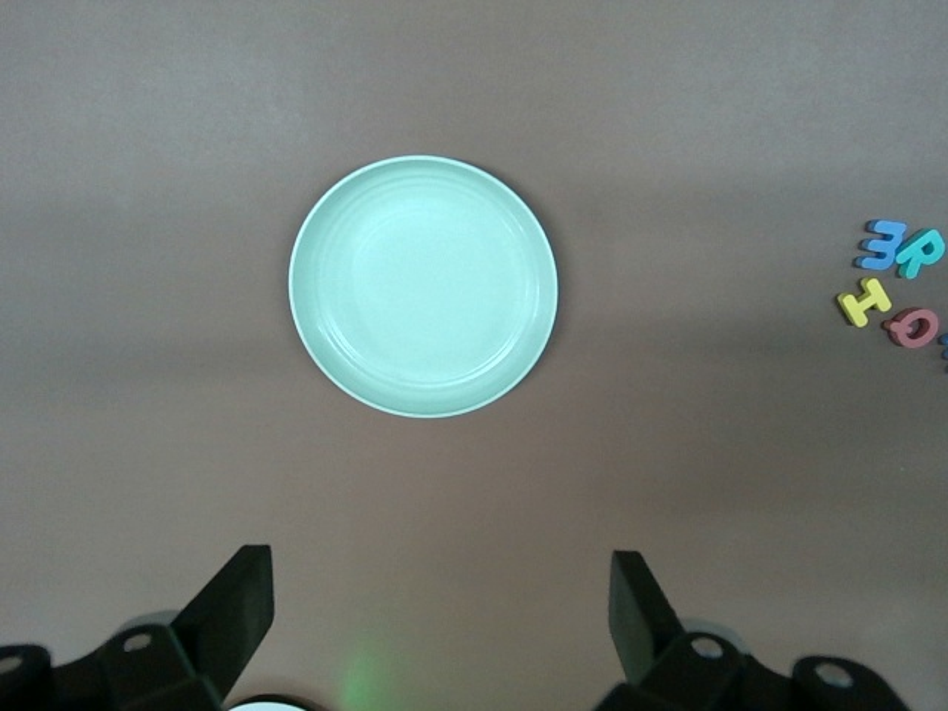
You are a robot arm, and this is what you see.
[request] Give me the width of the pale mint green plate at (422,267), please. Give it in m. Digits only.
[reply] 0.20
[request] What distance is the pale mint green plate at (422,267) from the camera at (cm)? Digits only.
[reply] 44
